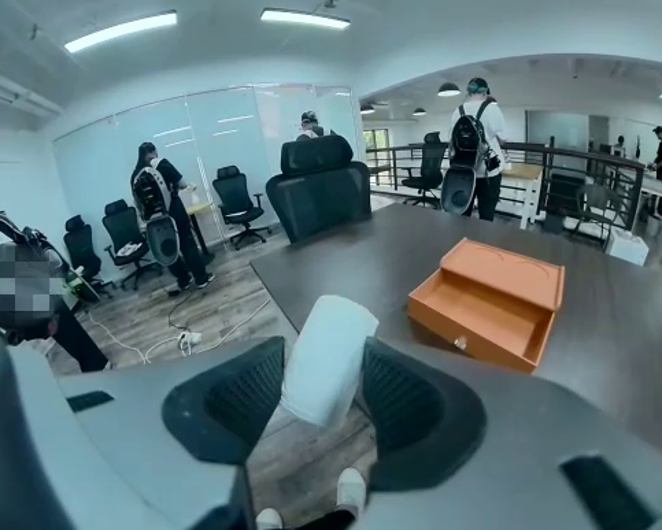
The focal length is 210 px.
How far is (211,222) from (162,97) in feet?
6.839

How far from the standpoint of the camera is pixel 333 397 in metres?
0.112

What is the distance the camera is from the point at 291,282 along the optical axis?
0.571 metres

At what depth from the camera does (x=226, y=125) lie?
8.324 ft

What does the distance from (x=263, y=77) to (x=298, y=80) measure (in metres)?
0.632

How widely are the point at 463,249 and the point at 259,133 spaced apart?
11.600 ft

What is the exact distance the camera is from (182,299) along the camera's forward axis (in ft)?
6.051

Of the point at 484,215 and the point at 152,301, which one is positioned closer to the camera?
the point at 484,215

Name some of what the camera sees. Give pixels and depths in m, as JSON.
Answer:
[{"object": "box", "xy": [491, 303], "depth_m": 0.374}]

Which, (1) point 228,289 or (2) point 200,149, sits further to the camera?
(2) point 200,149

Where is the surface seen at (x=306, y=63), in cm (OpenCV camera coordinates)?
(-40.9, -358.8, 267.1)

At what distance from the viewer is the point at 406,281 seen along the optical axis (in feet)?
1.653

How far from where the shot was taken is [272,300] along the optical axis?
1742 mm

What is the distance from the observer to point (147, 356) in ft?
3.960

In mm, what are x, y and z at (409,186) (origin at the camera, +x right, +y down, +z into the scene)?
(1303, -1266, 3143)

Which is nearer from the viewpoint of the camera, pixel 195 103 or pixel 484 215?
pixel 484 215

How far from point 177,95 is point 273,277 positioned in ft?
11.428

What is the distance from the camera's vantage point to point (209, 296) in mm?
1867
